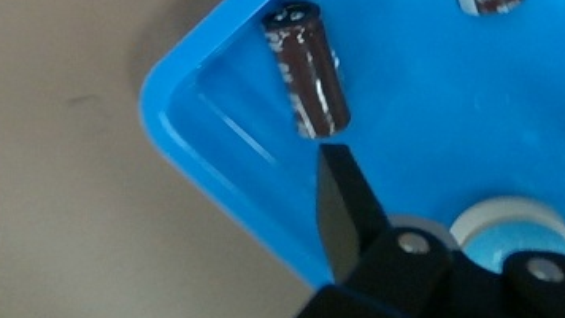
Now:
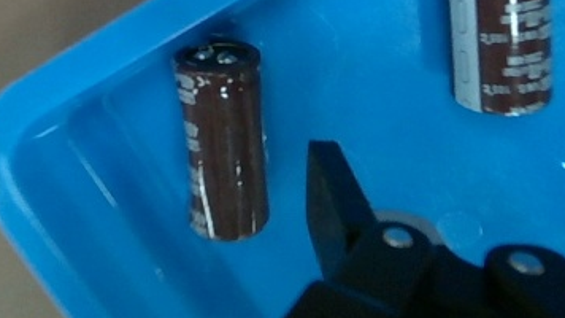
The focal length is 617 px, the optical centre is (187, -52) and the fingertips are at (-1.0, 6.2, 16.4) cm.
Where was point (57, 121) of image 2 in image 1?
[190, 83]
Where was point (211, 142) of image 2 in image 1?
[299, 73]
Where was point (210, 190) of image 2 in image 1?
[305, 106]
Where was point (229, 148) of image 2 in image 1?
[313, 75]
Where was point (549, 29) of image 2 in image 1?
out of view
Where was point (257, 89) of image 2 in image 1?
[323, 32]
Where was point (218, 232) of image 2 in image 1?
[317, 132]
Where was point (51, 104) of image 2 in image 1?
[185, 71]
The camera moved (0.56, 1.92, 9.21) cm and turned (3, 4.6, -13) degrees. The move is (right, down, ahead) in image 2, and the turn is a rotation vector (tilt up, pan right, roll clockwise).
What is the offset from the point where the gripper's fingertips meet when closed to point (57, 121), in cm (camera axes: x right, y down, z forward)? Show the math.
In image 1: (190, 83)
Lens distortion: small
Corrected for the turn = (190, 83) rotated by (-3, -4.6, 13) degrees = (106, 109)
Parallax in x = 106 - 57 = 49 px
Pixels from centre = 106 - 187 = -81 px
Depth = (focal length * move right - pixels from centre * move ahead) / parallax = (617 * 0.56 - (-81) * 9.21) / 49 = (345.52 - (-746.01)) / 49 = 1091.53 / 49 = 22.3 cm
Right of the camera = (x - centre x) * depth / focal length = (57 - 187) * 22.3 / 617 = -4.7 cm
Down from the camera = (y - centre y) * depth / focal length = (121 - (-52)) * 22.3 / 617 = 6.3 cm
Offset = (right, down, depth) - fingertips = (-4.7, 6.3, 22.3) - (-1.0, 6.2, 16.4) = (-3.7, 0.1, 5.9) cm
Between the fingers? no
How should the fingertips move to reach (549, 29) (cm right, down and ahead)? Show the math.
In image 1: out of view, so can't triangulate
Estimated depth: about 18.2 cm
Right of the camera = (x - centre x) * depth / focal length = (549 - 187) * 18.2 / 617 = 10.7 cm
Down from the camera = (y - centre y) * depth / focal length = (29 - (-52)) * 18.2 / 617 = 2.4 cm
Offset = (right, down, depth) - fingertips = (10.7, 2.4, 18.2) - (-1.0, 6.2, 16.4) = (11.7, -3.8, 1.8) cm
Between the fingers? no
